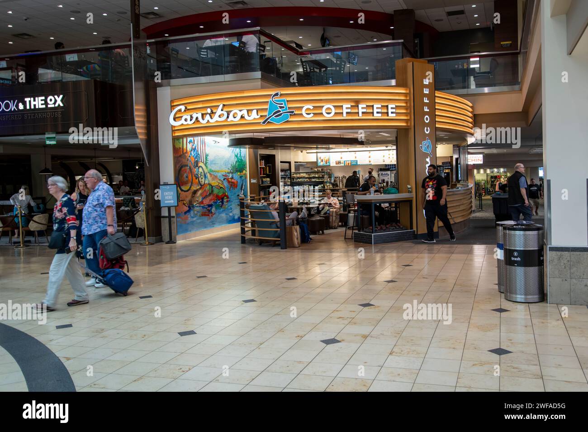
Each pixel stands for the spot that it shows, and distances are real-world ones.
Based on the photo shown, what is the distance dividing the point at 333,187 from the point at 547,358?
14989 millimetres

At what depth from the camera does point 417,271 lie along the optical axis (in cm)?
729

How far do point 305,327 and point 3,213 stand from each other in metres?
12.9

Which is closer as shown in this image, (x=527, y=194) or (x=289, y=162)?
(x=527, y=194)

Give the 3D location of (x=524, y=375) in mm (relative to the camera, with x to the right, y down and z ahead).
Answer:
(1564, 1083, 3439)

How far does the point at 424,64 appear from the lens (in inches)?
420

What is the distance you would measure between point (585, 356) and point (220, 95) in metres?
8.84

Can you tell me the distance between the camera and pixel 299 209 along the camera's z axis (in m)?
11.9

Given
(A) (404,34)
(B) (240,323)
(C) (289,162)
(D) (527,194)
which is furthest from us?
(C) (289,162)

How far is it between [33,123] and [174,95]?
3.36 metres

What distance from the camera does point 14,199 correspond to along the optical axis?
12.6 metres

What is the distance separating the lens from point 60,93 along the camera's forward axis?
455 inches

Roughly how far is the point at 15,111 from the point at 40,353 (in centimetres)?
955

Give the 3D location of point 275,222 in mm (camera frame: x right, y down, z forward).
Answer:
(-381, 127, 10570)

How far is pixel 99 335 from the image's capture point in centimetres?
485

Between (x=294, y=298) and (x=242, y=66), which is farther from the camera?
(x=242, y=66)

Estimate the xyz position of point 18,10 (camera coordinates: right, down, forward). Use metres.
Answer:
(-7.78, -5.82, 14.34)

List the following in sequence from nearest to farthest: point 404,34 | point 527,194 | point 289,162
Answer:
point 527,194 → point 404,34 → point 289,162

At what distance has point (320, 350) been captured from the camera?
4145 mm

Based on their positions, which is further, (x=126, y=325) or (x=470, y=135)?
(x=470, y=135)

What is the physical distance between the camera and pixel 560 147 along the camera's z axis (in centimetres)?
520

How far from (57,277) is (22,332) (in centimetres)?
91

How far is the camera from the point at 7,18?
15086 mm
